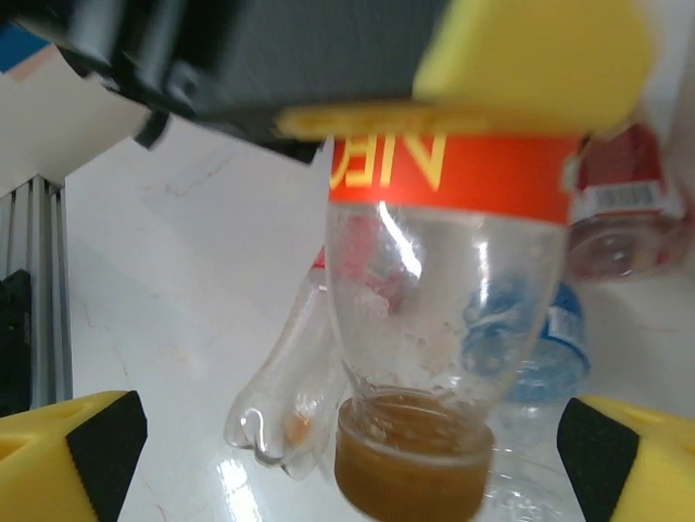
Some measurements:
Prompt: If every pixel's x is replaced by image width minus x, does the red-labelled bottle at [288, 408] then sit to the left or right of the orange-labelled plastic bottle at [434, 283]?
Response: Right

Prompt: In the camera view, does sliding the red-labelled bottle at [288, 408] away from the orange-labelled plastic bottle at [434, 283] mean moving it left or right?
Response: Left

